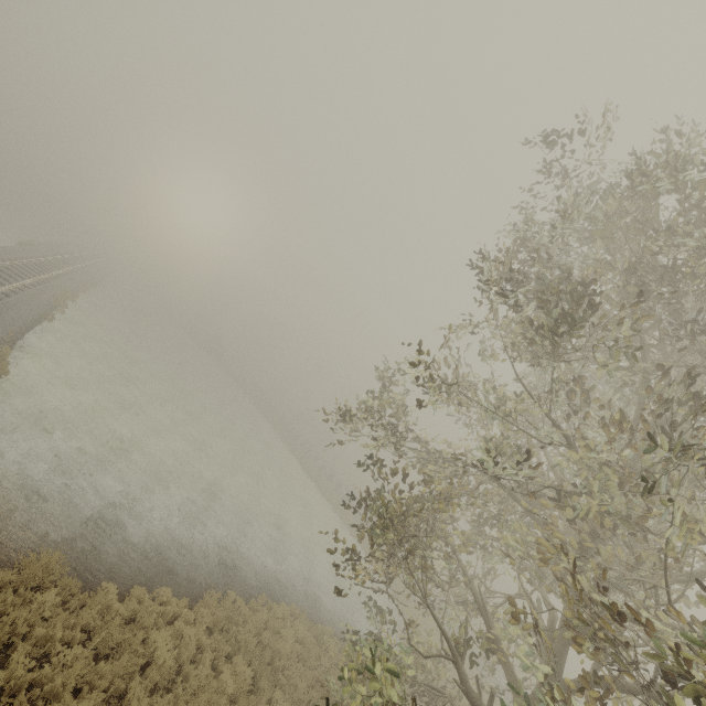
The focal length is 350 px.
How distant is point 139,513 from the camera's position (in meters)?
13.1

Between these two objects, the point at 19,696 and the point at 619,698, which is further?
the point at 19,696

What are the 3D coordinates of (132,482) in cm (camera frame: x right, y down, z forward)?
(-914, 538, 1466)

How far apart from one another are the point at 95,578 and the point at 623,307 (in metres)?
13.3

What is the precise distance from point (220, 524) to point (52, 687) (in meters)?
10.2

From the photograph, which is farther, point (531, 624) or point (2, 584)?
point (2, 584)

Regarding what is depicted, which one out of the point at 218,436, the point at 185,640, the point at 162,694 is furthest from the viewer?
the point at 218,436

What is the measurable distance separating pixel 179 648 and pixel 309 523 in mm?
17535

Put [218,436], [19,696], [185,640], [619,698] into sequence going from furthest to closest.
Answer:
1. [218,436]
2. [185,640]
3. [19,696]
4. [619,698]

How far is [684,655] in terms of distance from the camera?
9.49 feet

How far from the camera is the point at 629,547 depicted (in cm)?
563

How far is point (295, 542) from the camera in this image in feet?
69.3

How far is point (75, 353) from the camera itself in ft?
75.1

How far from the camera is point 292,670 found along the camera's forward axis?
10.9 metres

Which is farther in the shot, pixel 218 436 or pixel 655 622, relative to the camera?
pixel 218 436

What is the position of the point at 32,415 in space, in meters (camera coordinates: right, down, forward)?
(-12.62, 2.45, 13.90)

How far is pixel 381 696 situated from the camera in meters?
5.32

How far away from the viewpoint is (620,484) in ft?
18.3

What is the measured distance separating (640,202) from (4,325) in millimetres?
24466
